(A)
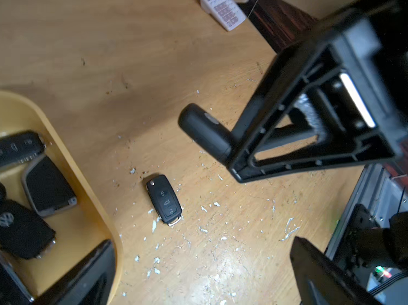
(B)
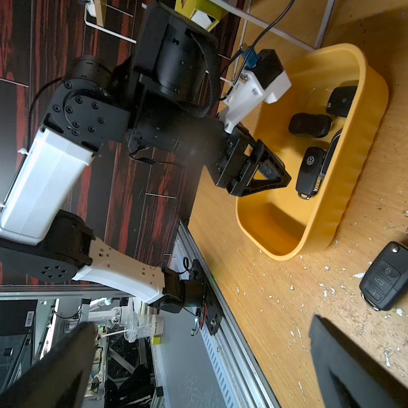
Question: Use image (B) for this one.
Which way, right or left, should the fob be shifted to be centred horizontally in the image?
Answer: left

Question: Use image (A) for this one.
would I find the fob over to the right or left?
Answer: left

